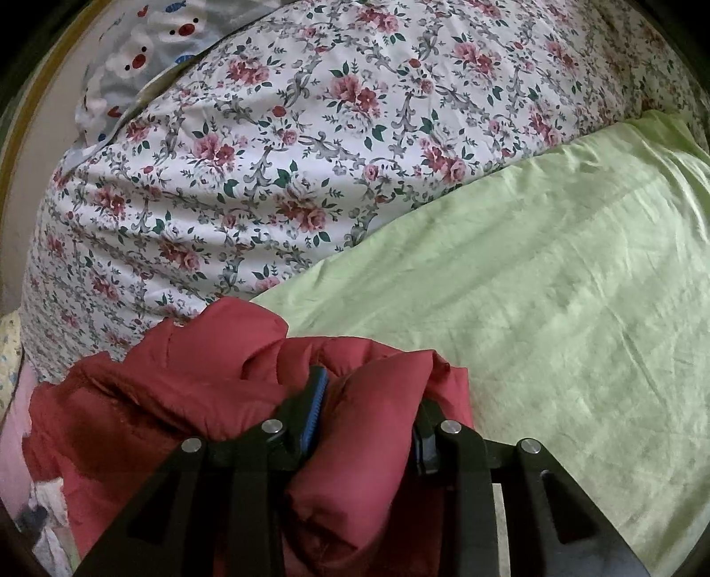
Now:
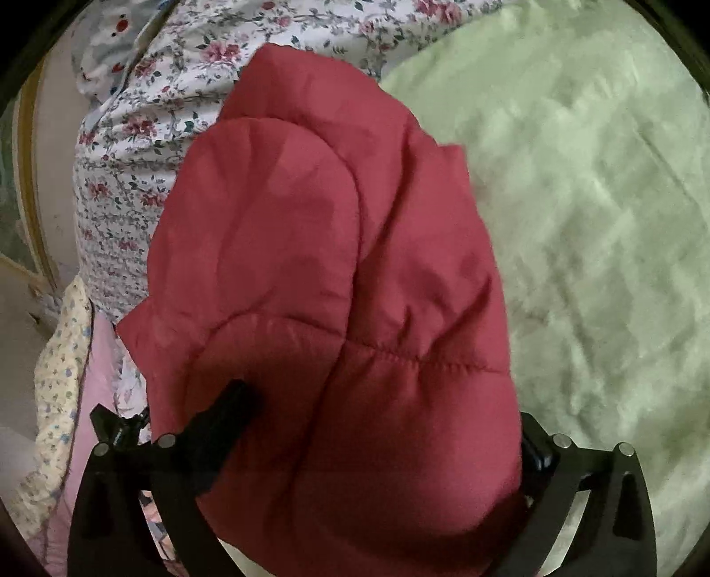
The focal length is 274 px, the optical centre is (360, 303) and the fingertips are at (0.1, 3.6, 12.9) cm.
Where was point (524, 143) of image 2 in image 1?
[519, 356]
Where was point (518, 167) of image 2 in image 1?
[510, 386]
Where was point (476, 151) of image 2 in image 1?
[470, 361]
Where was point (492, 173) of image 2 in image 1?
[484, 390]
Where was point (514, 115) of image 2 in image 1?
[511, 319]
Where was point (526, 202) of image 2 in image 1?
[514, 424]
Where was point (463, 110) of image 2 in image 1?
[459, 305]
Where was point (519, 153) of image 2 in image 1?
[513, 368]
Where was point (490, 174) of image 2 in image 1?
[483, 391]
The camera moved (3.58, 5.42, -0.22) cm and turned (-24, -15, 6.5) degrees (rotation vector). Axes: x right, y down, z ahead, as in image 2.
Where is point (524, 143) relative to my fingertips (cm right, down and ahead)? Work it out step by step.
Same point in image 1: (519, 356)
Lens distortion: too large to triangulate
Depth by eye ≈ 11.2 cm
Right of the camera ≈ 9.1 cm
Down from the camera ≈ -8.9 cm
From the fingertips = (right, down, depth) − fingertips = (9.1, -8.9, 11.2) − (0.1, 3.6, 12.9) = (9.0, -12.5, -1.7) cm
Is that point where the fingertips would close? no
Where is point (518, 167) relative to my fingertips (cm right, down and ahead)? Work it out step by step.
Same point in image 1: (510, 386)
Lens distortion: too large to triangulate
Depth by eye ≈ 11.4 cm
Right of the camera ≈ 8.4 cm
Down from the camera ≈ -7.2 cm
From the fingertips = (right, down, depth) − fingertips = (8.4, -7.2, 11.4) − (0.1, 3.6, 12.9) = (8.3, -10.8, -1.5) cm
Is that point where the fingertips would close? no
